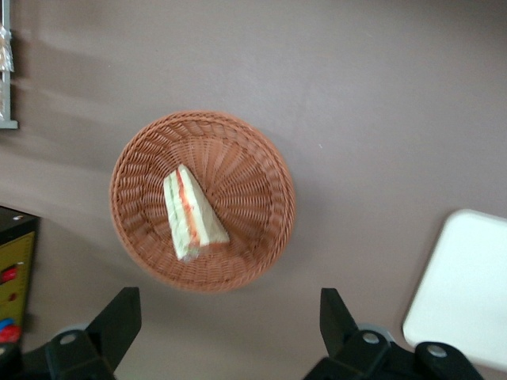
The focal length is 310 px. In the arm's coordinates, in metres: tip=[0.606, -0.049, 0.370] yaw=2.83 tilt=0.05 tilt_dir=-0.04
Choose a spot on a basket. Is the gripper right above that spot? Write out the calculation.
Basket: pixel (253, 158)
Going straight down, the gripper lands at: (256, 187)
Error right in the image ≈ -0.005 m
Error up in the image ≈ 0.048 m
Image right, in the arm's axes = (cos(yaw), sin(yaw)) = (cos(2.83), sin(2.83)) = (-0.952, 0.307)
Image up, in the arm's axes = (-sin(yaw), cos(yaw)) = (-0.307, -0.952)
Move = error right · image right + error up · image up = -0.005 · (-0.952, 0.307) + 0.048 · (-0.307, -0.952) = (-0.010, -0.047) m
Goal = tip + move = (0.606, -0.049) + (-0.010, -0.047) = (0.596, -0.096) m
Length of the move = √((-0.010)² + (-0.047)²) = 0.048 m
Lined up (within 0.02 m)? 0.048 ≥ 0.02, so no
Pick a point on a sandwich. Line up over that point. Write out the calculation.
Sandwich: pixel (192, 214)
Going straight down, the gripper lands at: (256, 187)
Error right in the image ≈ -0.090 m
Error up in the image ≈ -0.025 m
Image right, in the arm's axes = (cos(yaw), sin(yaw)) = (cos(2.83), sin(2.83)) = (-0.952, 0.307)
Image up, in the arm's axes = (-sin(yaw), cos(yaw)) = (-0.307, -0.952)
Move = error right · image right + error up · image up = -0.090 · (-0.952, 0.307) + (-0.025) · (-0.307, -0.952) = (0.093, -0.004) m
Goal = tip + move = (0.606, -0.049) + (0.093, -0.004) = (0.699, -0.053) m
Length of the move = √(0.093² + (-0.004)²) = 0.093 m
Lined up to begin with (within 0.02 m)? 0.093 ≥ 0.02, so no
